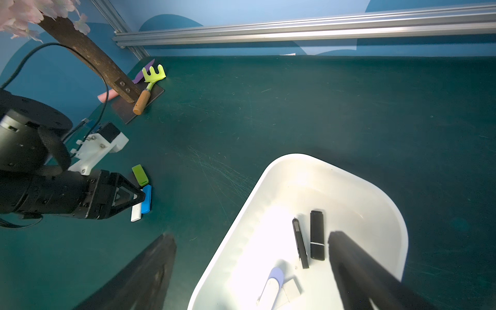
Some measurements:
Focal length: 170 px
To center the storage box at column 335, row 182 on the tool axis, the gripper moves 12.1 cm to the right and 5.8 cm down.
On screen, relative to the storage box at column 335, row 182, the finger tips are lower.
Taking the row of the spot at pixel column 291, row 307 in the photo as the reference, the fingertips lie above it.
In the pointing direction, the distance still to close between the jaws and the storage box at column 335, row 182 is 13.4 cm.
